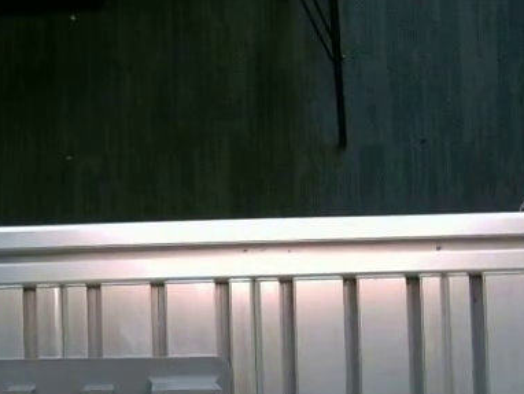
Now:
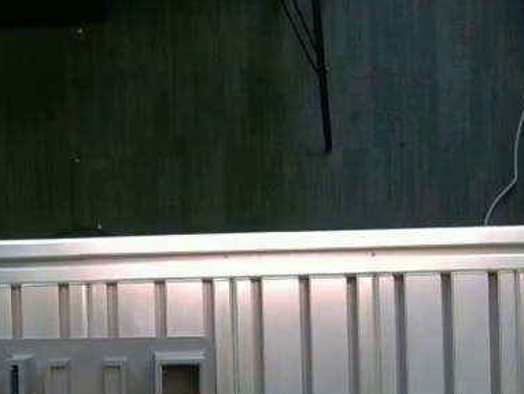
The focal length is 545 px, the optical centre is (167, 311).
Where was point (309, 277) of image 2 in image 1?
[356, 278]
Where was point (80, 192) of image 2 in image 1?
[72, 193]
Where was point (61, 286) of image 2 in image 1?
[26, 289]
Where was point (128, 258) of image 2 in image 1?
[117, 252]
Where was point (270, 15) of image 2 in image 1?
[279, 1]
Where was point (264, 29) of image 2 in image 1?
[272, 16]
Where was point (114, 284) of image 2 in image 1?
[97, 287]
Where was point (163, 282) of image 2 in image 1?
[163, 283]
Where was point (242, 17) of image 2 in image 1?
[248, 3]
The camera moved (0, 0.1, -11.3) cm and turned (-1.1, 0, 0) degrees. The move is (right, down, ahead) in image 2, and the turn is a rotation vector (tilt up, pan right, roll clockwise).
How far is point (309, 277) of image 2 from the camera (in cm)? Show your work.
In image 1: (356, 278)
Lens distortion: small
Without the rotation = (356, 278) rotated by (1.1, 0, 0) degrees = (356, 267)
Disparity in x = 356 - 309 = 47 px
Pixels from centre = 356 - 167 = 189 px
Depth = (focal length * move right - pixels from centre * move ahead) / disparity = (545 * 0 - 189 * (-11.3)) / 47 = (0 - (-2135.7)) / 47 = 2135.7 / 47 = 45.4 cm
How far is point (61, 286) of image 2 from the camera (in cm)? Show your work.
In image 1: (26, 289)
Lens distortion: small
Without the rotation = (26, 289) rotated by (1.1, 0, 0) degrees = (26, 279)
Disparity in x = 26 - 61 = -35 px
Pixels from centre = 26 - 167 = -141 px
Depth = (focal length * move right - pixels from centre * move ahead) / disparity = (545 * 0 - (-141) * (-11.3)) / (-35) = (0 - 1593.3) / (-35) = -1593.3 / (-35) = 45.5 cm
